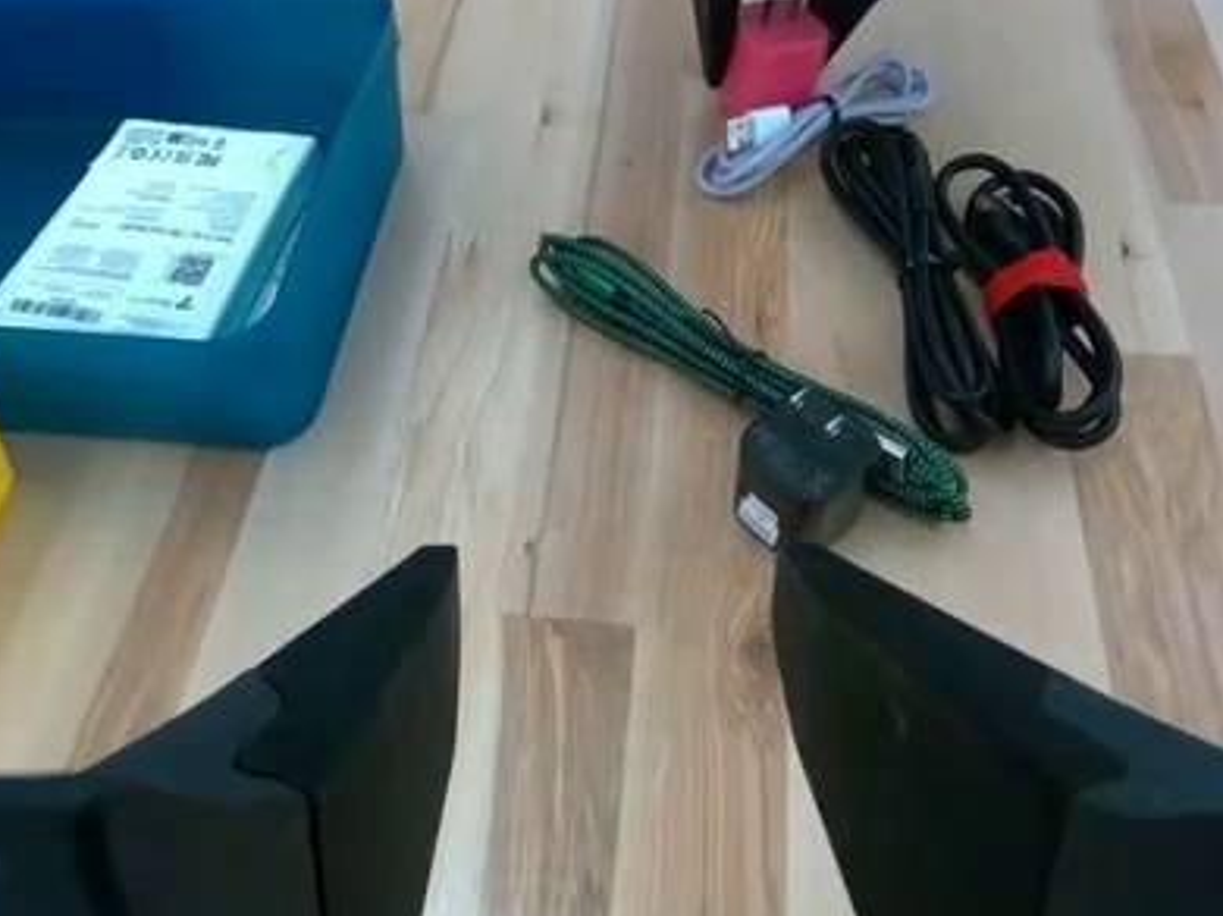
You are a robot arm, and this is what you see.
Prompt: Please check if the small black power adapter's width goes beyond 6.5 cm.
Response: nope

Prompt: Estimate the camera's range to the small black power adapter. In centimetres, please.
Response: 28.4 cm

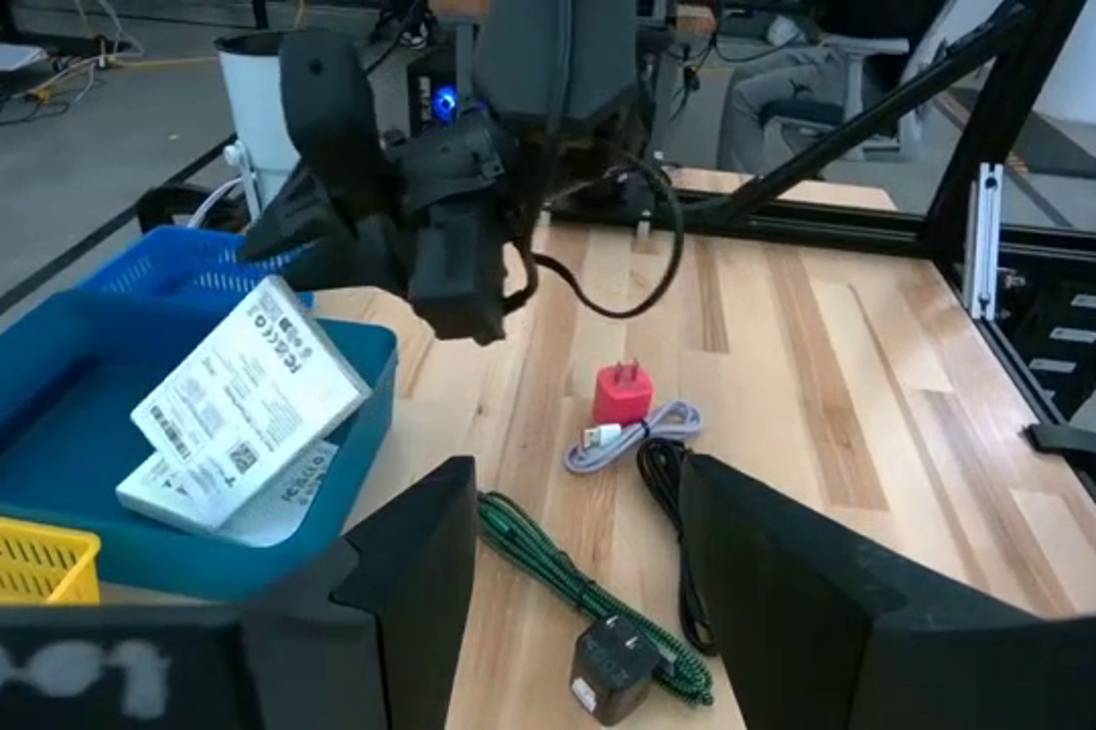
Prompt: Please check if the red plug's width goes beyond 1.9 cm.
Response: yep

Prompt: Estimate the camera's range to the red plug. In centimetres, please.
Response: 44.8 cm

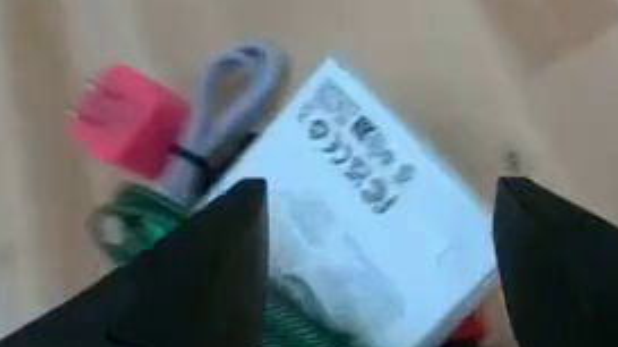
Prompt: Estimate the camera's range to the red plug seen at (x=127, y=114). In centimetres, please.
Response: 27.5 cm

